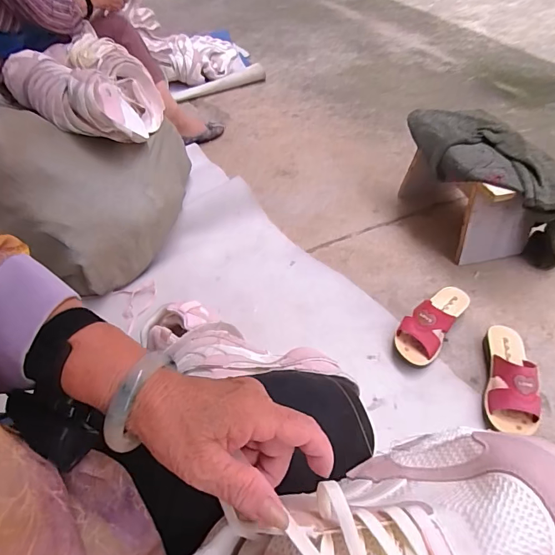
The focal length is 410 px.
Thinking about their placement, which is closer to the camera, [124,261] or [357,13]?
[124,261]

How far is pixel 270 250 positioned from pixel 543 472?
2.838 ft

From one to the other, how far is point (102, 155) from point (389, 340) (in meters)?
0.820

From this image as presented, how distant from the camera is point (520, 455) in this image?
266 millimetres

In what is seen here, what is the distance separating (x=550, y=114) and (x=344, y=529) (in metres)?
1.750

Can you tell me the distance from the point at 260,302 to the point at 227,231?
0.246 m

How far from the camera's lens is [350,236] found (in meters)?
1.125

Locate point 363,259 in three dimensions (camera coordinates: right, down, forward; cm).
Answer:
(21.3, -4.9, 107.6)

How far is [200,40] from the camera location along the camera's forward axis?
1.776m

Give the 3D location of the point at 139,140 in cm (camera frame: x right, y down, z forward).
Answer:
(-35.7, -35.3, 100.2)

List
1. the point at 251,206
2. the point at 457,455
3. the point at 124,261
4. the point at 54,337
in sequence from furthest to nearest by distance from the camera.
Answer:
the point at 251,206, the point at 124,261, the point at 457,455, the point at 54,337

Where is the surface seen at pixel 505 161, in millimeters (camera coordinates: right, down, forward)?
(478, -250, 922)

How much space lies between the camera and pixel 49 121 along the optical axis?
3.168 feet

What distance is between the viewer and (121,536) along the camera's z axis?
0.287 metres

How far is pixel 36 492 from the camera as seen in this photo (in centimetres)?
21.6

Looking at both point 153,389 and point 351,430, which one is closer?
point 153,389

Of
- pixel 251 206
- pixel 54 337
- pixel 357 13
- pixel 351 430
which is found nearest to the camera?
pixel 54 337

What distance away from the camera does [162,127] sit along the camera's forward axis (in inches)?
44.14

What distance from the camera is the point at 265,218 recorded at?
1.150m

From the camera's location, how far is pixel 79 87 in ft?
3.039

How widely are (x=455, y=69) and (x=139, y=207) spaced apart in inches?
61.10

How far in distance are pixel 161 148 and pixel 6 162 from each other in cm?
38.8

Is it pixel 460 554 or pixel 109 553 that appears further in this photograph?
pixel 109 553
